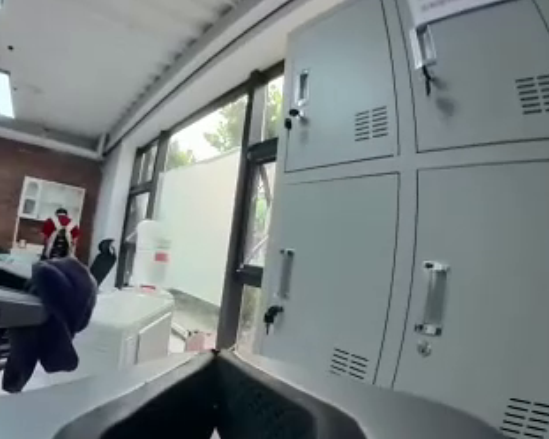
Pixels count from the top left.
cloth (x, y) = (52,305)
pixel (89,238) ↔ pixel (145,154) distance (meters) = 1.8
